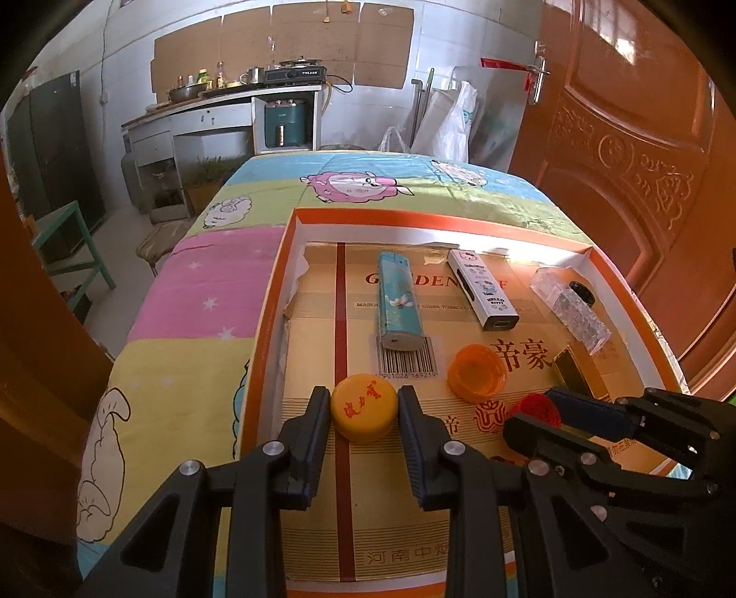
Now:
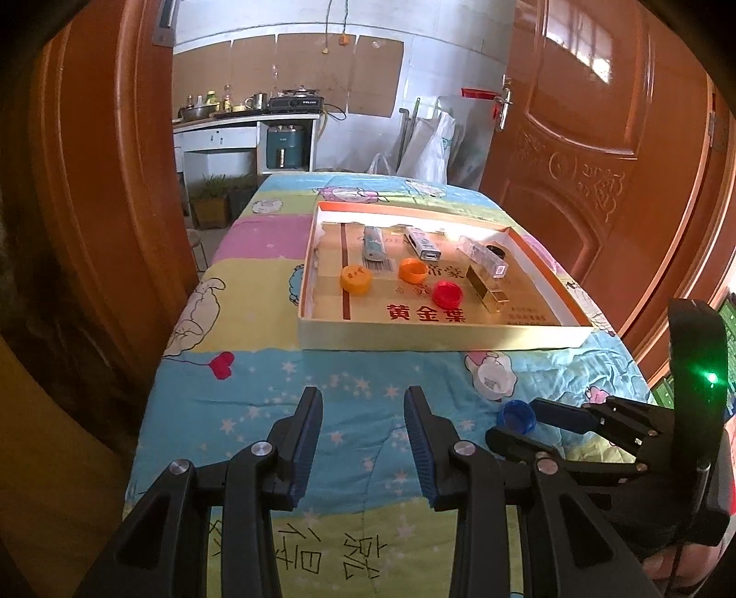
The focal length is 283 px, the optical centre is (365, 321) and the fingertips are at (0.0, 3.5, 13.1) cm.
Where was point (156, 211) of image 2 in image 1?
out of view
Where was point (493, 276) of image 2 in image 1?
[590, 353]
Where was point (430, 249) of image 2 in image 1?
[502, 312]
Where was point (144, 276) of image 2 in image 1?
out of view
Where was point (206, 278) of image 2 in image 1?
[109, 388]
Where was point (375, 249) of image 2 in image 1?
[402, 324]
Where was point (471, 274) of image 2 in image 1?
[564, 359]
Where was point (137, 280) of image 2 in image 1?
out of view
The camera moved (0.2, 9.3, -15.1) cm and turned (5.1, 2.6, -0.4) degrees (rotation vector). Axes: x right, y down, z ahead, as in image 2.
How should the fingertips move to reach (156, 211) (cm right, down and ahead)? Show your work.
Same point in image 1: out of view, so can't triangulate
Depth by eye ≈ 16.9 cm
Right of the camera ≈ -16.9 cm
Down from the camera ≈ -8.9 cm
Offset = (right, down, depth) − fingertips = (-16.9, -8.9, 16.9) − (0.0, 3.5, 13.1) = (-16.9, -12.4, 3.8) cm
Between the fingers? no
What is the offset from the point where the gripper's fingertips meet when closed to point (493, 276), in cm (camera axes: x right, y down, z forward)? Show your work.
Same point in image 1: (590, 353)
Lens distortion: too large to triangulate
Depth by eye ≈ 31.2 cm
Right of the camera ≈ 15.4 cm
Down from the camera ≈ -5.4 cm
Offset = (right, down, depth) − fingertips = (15.4, -5.4, 31.2) − (0.0, 3.5, 13.1) = (15.4, -8.9, 18.1) cm
Between the fingers? no
